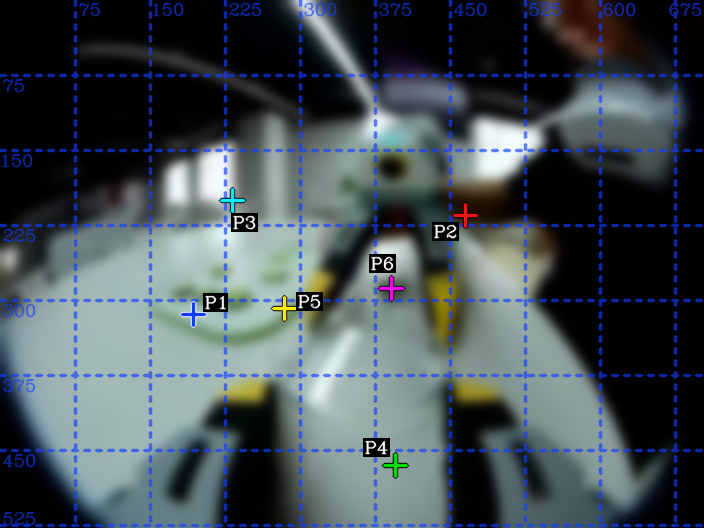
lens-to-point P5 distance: 8.2 inches
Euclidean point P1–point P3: 209.3 inches
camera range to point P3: 177.5 inches
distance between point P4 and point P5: 6.6 inches
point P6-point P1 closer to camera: point P1
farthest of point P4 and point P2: point P2
